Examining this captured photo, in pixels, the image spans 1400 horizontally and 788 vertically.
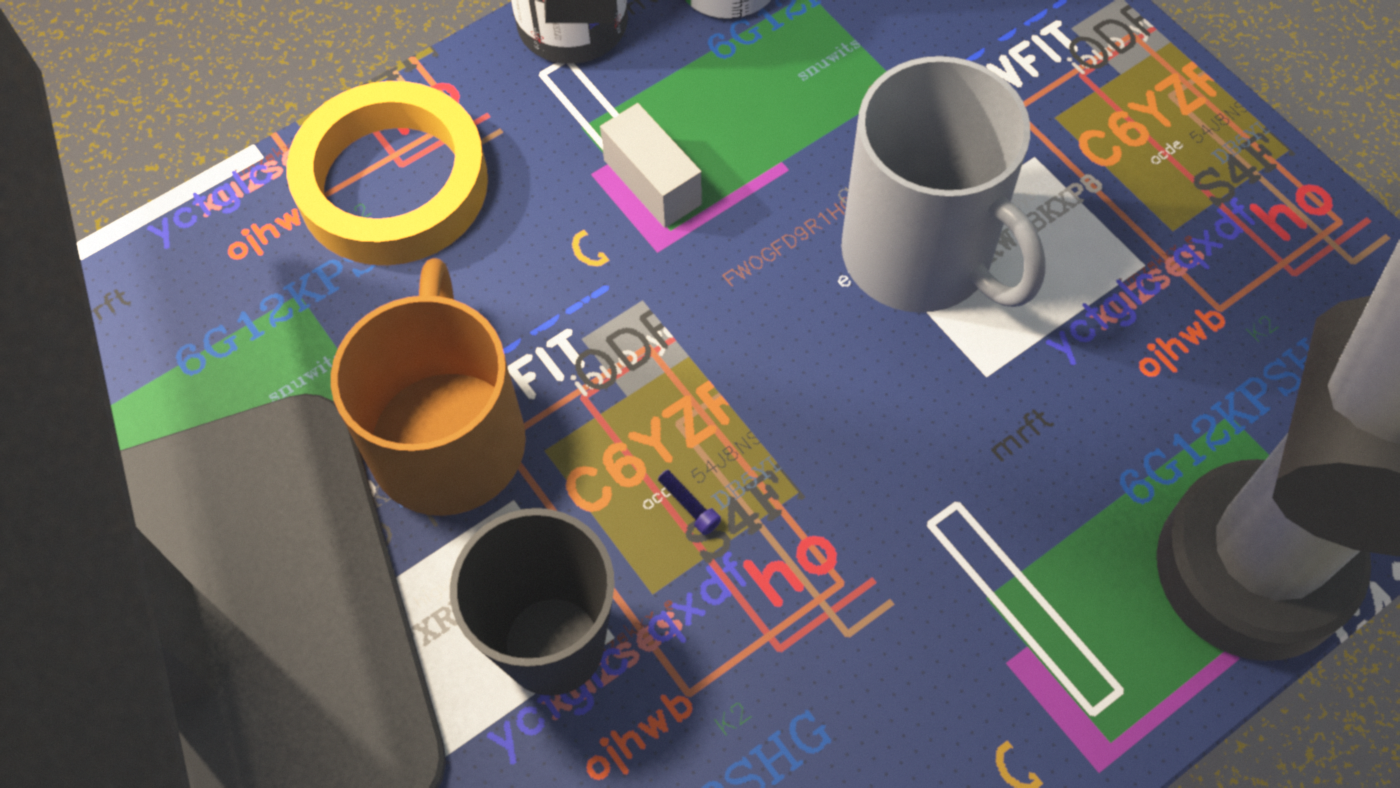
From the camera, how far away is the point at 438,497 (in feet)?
2.296

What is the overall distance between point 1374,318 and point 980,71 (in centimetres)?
26.5

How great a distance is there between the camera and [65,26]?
1636 millimetres

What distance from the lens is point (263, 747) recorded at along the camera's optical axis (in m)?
0.661

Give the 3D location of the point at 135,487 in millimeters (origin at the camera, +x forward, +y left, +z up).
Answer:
(718, 275, -46)

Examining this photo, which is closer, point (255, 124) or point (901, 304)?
point (901, 304)

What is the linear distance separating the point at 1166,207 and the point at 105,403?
0.541 m

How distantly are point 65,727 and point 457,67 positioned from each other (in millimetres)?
501

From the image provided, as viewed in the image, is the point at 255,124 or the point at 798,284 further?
the point at 255,124

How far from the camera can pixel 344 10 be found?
164.1cm

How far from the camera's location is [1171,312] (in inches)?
30.14

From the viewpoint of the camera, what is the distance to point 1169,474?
72.5 centimetres

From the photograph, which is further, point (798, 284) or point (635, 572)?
point (798, 284)

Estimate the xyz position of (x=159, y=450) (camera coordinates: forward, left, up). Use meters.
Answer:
(0.727, 0.267, -0.028)

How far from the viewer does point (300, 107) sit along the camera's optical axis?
1582mm

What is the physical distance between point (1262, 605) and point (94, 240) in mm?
619

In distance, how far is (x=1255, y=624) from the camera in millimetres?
655

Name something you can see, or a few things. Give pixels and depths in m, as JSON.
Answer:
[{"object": "mug", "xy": [938, 149], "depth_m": 0.767}]
